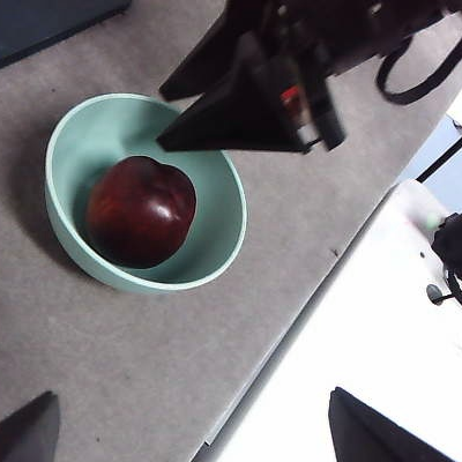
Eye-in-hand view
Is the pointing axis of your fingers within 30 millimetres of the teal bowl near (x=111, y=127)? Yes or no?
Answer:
No.
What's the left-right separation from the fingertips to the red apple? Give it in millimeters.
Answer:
left: 30
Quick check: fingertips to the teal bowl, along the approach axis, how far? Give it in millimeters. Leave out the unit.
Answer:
223
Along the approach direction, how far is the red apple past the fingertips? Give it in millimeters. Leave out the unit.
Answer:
173
